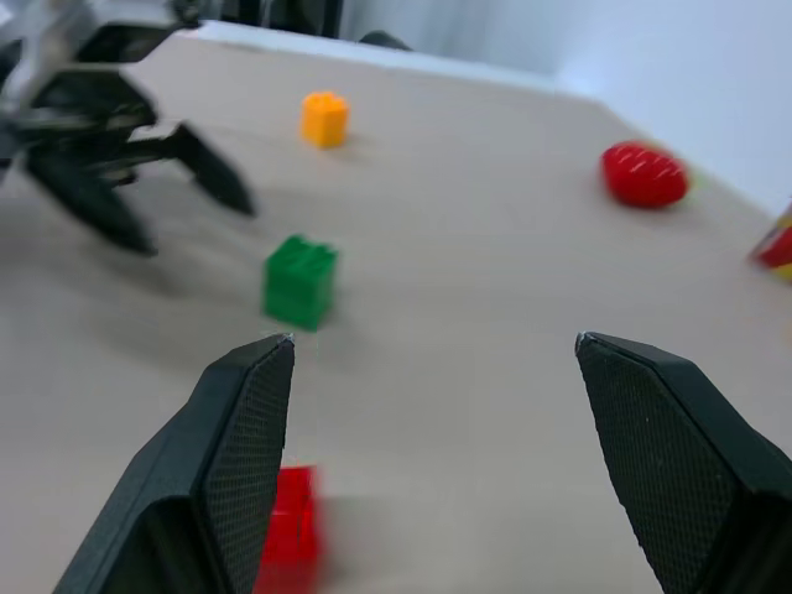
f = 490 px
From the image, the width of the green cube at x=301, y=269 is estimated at 3.7 centimeters.
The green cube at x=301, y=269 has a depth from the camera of 24.6 centimeters.
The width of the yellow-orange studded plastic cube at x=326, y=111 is 3.8 centimeters.
